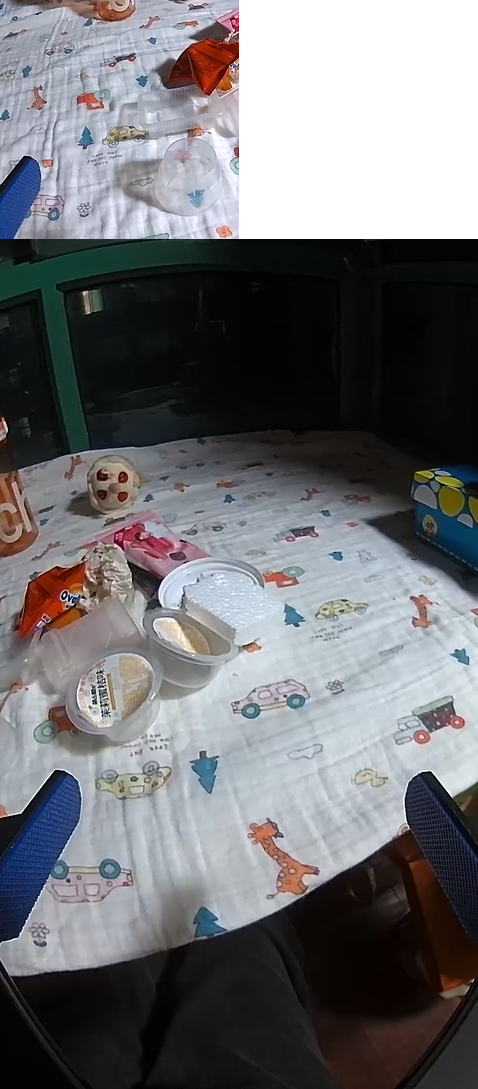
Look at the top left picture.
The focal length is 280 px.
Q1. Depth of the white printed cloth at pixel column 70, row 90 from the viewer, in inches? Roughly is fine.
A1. ~15 inches

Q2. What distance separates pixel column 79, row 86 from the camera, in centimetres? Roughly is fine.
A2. ~38 centimetres

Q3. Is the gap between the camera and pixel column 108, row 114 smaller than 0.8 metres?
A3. yes

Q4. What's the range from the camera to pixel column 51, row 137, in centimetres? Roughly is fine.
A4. ~32 centimetres

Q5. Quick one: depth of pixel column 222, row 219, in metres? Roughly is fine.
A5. ~0.22 metres

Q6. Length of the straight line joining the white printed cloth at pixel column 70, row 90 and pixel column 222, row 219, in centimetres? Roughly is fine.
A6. ~25 centimetres

